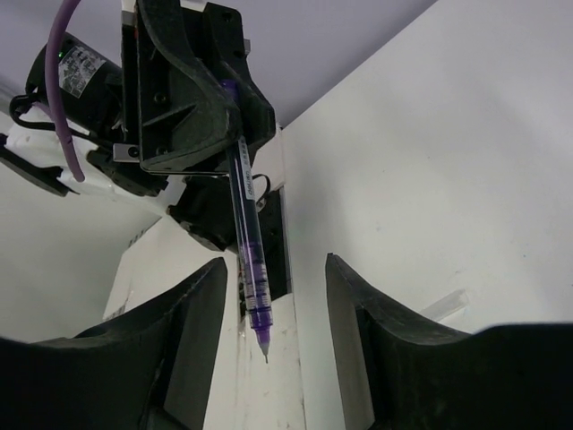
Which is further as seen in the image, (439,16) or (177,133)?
(439,16)

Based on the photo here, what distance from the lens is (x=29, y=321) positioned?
1217mm

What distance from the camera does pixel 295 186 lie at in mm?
560

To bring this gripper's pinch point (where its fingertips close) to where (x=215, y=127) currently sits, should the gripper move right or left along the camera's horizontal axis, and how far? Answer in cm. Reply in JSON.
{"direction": "left", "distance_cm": 2.5}

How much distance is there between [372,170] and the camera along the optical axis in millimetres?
453

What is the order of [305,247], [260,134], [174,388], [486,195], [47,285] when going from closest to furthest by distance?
[174,388], [260,134], [486,195], [305,247], [47,285]

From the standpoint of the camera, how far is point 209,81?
0.506ft

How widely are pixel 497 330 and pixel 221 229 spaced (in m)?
0.408

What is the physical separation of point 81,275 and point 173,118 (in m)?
1.134

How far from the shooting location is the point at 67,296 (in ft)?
3.884

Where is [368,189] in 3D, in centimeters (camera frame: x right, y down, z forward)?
(9.9, -3.5, 44.0)

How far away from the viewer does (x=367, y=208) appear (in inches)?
16.77

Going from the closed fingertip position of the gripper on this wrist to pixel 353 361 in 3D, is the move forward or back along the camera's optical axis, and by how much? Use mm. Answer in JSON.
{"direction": "back", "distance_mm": 61}

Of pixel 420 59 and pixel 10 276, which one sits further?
pixel 10 276

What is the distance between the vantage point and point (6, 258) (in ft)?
3.347

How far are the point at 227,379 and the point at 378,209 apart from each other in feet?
0.943

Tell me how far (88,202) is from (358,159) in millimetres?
728

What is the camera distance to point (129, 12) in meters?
0.203

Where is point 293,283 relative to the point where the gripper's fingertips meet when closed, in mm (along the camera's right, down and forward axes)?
(11, 65, 303)

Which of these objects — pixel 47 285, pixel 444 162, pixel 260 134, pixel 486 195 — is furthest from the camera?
pixel 47 285

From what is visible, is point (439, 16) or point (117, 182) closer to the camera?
point (117, 182)

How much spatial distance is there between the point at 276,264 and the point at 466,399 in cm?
45.0

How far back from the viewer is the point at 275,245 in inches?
19.79

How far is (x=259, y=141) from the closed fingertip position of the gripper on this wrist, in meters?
0.052

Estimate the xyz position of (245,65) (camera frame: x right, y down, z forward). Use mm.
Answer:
(-23, -82, 191)

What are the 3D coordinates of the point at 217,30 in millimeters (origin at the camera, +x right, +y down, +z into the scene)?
(-41, -106, 200)

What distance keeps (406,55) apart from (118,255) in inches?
36.67
